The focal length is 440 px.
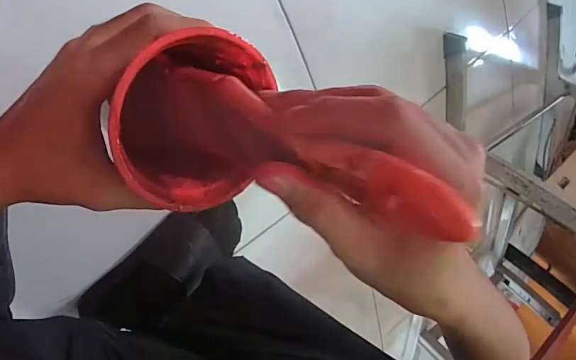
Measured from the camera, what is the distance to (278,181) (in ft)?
0.526

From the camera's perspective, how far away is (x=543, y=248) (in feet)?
4.230

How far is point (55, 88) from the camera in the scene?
0.195m

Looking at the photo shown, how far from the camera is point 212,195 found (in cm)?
22.2

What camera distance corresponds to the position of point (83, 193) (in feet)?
0.678
